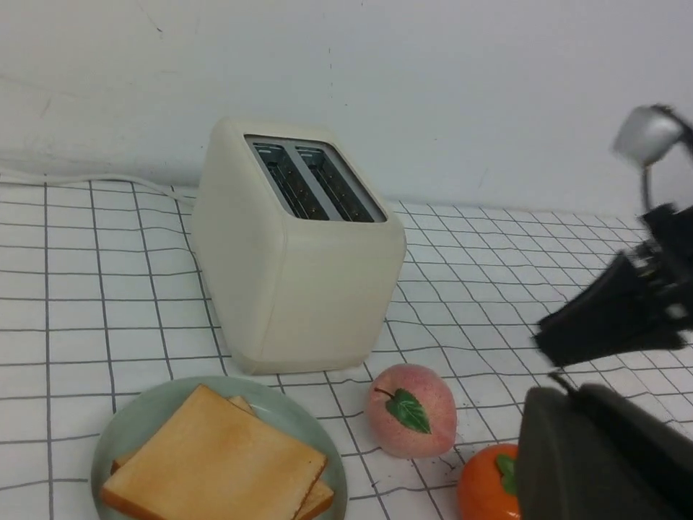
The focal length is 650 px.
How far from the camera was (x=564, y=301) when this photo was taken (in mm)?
870

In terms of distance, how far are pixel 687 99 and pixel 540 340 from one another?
82.7 centimetres

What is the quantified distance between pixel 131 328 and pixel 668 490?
1.826 ft

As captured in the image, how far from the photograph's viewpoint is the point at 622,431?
0.100 metres

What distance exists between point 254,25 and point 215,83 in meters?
0.080

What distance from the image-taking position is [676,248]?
33.3 centimetres

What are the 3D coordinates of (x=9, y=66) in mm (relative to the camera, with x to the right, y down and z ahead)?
(-356, -204, 677)

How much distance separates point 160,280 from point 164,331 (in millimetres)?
77

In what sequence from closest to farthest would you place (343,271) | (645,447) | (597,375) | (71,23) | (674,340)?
(645,447) < (674,340) < (343,271) < (71,23) < (597,375)

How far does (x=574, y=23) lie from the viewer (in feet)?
2.866

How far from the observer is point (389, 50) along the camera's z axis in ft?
2.660

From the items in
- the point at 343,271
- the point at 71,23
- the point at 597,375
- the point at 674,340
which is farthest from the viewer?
the point at 597,375

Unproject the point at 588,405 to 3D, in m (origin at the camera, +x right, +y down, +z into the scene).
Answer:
(0.039, 0.024, 0.107)

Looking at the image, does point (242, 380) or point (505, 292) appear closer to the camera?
point (242, 380)

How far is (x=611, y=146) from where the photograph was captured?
1041mm

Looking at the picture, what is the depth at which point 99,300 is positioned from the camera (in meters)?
0.606

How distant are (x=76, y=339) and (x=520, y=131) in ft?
2.235

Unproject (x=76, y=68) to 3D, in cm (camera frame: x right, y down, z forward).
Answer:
(-29.3, -20.9, 70.1)

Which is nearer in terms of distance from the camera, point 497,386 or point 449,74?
point 497,386

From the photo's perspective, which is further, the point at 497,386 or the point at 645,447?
the point at 497,386

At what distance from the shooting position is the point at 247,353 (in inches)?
21.16

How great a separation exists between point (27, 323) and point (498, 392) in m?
0.456

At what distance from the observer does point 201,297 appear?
0.656 meters
